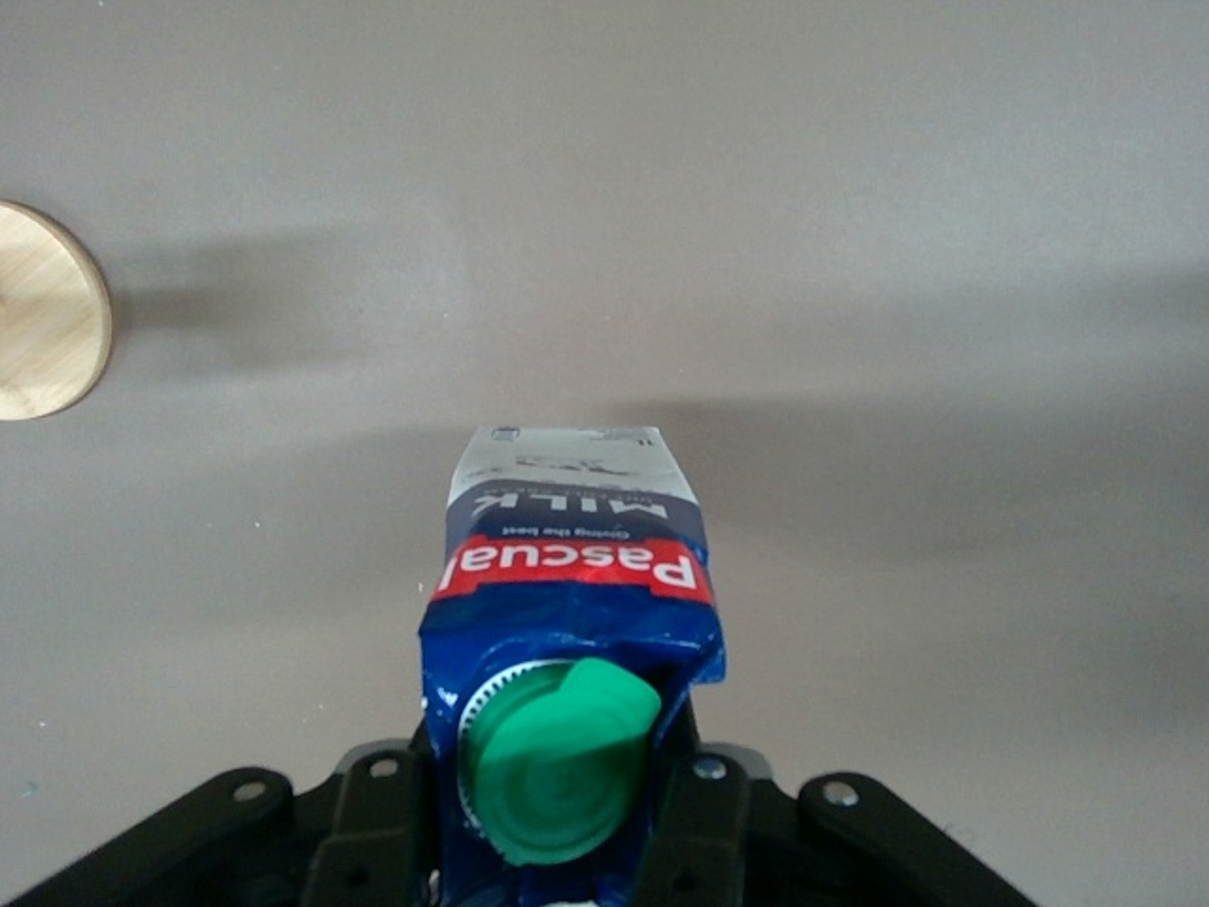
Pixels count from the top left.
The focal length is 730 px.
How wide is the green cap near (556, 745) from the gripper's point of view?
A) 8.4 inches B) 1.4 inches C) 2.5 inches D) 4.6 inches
B
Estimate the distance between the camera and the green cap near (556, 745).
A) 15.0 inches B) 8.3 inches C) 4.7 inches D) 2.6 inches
C
